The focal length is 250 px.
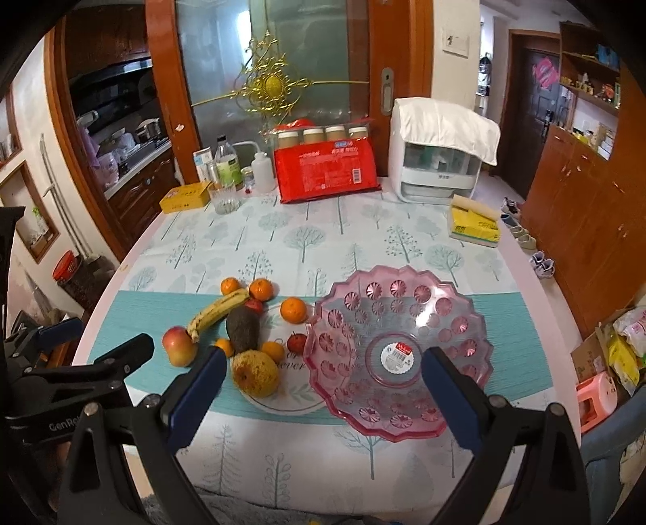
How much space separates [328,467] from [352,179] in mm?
669

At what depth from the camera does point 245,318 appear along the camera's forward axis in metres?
0.371

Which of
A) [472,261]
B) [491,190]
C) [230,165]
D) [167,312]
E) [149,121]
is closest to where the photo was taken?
[167,312]

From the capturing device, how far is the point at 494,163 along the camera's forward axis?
1.645 feet

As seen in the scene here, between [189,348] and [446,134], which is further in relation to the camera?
[446,134]

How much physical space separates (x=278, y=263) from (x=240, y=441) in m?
0.357

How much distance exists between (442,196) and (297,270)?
476 mm

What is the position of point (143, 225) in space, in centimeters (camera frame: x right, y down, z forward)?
(-126.5, -36.3, 136.5)

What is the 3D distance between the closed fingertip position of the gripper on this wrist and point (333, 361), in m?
0.222

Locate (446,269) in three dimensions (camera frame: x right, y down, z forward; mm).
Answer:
(265, -18, 486)

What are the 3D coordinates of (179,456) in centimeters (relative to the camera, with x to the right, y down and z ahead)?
(-22.5, 27.8, 25.8)

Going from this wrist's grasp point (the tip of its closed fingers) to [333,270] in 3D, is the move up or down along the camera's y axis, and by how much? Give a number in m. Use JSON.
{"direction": "up", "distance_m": 0.051}

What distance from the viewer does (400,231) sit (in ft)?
1.890

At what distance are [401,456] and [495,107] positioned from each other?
3591 millimetres

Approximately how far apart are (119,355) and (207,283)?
16.34 inches

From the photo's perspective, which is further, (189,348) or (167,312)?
(167,312)

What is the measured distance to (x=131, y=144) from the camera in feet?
3.878

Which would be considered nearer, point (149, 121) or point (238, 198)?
point (238, 198)

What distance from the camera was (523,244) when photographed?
1.587 metres

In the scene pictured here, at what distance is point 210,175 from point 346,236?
534 millimetres

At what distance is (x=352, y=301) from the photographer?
1.293 ft

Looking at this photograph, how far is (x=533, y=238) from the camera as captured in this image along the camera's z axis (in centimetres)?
154.8

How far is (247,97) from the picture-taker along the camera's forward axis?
618 millimetres

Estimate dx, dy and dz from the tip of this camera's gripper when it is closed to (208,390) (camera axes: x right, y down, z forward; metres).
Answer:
(-0.054, 0.015, -0.033)

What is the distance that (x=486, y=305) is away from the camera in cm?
41.8

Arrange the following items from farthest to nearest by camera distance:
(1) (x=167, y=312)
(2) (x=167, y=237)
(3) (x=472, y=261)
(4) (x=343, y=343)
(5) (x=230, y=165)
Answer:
(5) (x=230, y=165) → (2) (x=167, y=237) → (3) (x=472, y=261) → (1) (x=167, y=312) → (4) (x=343, y=343)

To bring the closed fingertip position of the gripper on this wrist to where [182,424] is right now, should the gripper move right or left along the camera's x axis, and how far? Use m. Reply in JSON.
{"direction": "left", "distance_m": 0.054}
